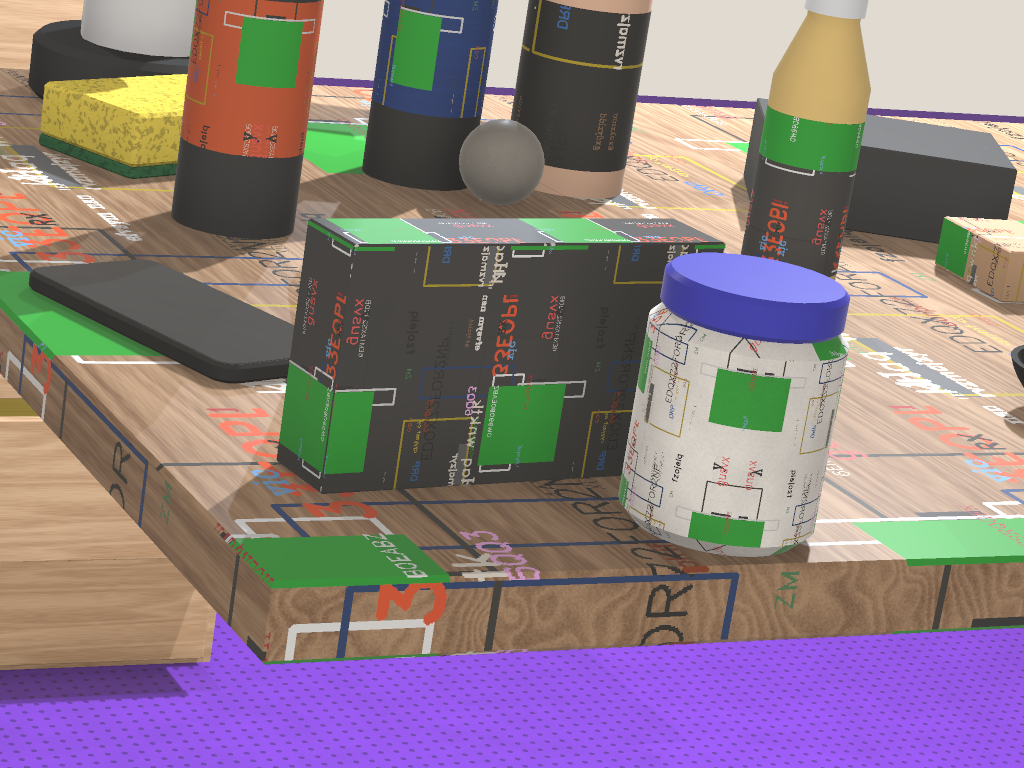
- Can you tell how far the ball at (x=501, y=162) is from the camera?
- Around 1.47 meters
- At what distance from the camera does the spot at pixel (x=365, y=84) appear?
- Around 6.14 meters
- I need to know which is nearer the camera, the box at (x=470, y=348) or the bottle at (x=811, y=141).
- The box
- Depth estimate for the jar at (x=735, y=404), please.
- Around 1.00 meters
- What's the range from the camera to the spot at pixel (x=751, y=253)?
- Around 1.39 meters
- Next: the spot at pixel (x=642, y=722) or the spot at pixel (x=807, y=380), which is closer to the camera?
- The spot at pixel (x=807, y=380)
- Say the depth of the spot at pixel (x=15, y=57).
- Around 2.57 meters
